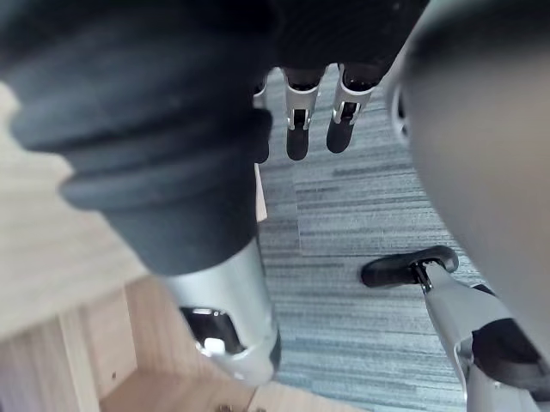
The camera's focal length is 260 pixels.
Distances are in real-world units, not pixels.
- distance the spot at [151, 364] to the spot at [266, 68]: 85 centimetres
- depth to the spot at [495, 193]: 9 centimetres
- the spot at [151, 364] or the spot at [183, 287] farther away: The spot at [151, 364]
